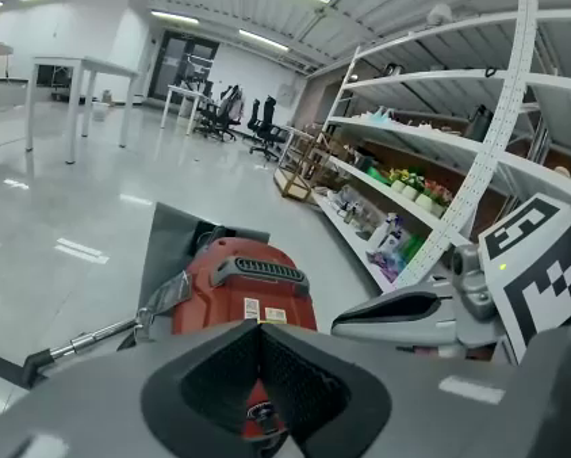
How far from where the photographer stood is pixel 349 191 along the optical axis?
2.555 meters

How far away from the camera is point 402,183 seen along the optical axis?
146.8 cm

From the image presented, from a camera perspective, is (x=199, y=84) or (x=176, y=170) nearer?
(x=176, y=170)

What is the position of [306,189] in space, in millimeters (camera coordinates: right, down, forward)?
(238, -445, 2264)

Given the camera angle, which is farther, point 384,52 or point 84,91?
point 84,91

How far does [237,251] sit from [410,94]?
204.2 centimetres

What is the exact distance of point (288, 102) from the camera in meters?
5.581

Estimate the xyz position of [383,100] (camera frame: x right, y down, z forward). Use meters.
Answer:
(1.130, -1.405, 1.984)

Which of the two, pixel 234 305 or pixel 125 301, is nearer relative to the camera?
pixel 234 305

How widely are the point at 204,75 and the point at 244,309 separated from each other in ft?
22.073

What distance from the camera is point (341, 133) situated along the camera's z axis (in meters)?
2.987

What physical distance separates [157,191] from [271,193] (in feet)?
3.937

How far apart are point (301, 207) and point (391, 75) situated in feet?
5.049

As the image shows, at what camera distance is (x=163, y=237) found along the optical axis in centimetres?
38.7

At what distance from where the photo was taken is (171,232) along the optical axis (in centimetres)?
38.8

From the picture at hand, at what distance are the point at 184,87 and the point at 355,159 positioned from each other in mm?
3257

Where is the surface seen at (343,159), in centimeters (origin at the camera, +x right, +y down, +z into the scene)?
(54.6, -64.6, 184.6)

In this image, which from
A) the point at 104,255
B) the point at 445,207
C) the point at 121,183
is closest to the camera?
the point at 104,255

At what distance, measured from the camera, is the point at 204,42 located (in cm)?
422.1

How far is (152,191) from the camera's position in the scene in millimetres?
1161

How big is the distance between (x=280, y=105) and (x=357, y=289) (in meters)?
5.939

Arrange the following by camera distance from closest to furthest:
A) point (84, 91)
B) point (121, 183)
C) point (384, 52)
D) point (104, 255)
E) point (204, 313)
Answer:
point (204, 313)
point (104, 255)
point (121, 183)
point (384, 52)
point (84, 91)

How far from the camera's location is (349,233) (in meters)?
1.569
